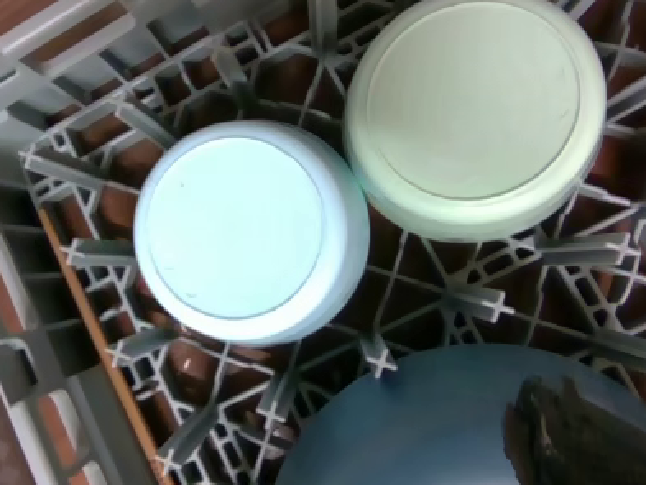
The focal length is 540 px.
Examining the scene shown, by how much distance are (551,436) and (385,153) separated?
15.9 cm

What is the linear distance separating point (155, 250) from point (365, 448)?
12.2cm

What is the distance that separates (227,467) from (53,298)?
14.2 centimetres

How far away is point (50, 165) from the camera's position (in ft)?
0.854

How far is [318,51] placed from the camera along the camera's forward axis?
305mm

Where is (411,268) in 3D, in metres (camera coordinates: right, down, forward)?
(0.049, 0.015, 0.314)

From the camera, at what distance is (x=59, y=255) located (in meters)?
0.312

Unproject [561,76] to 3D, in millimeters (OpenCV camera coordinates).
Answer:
(92, -65, 222)

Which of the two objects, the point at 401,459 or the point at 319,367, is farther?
the point at 319,367

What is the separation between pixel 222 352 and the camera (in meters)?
0.308

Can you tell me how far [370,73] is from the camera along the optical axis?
234 mm

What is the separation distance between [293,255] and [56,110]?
0.657ft

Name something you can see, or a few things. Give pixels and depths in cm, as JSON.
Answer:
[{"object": "pale blue bowl", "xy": [247, 234], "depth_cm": 23.0}, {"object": "mint bowl", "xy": [474, 102], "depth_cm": 22.7}]

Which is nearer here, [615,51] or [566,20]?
[566,20]

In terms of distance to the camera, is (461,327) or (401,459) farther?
(461,327)

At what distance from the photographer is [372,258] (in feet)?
1.035

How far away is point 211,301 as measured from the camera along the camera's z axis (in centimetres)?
23.1

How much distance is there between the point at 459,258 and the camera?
31.1 cm
